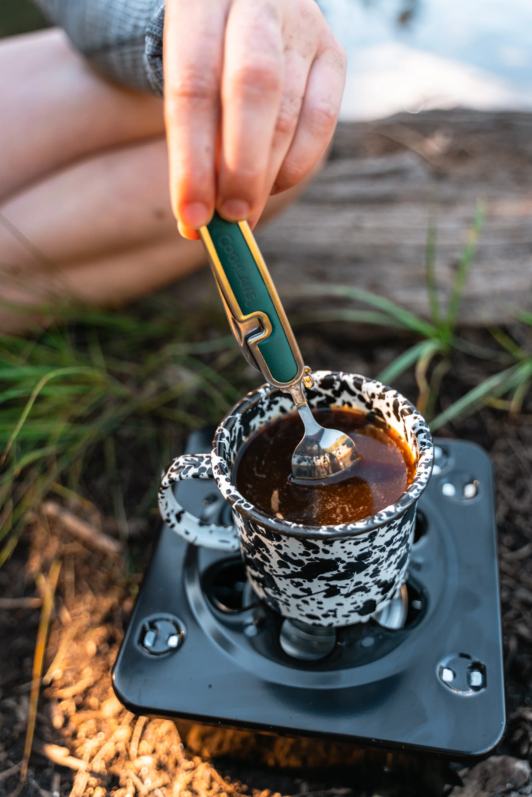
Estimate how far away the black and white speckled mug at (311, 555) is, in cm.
41.0
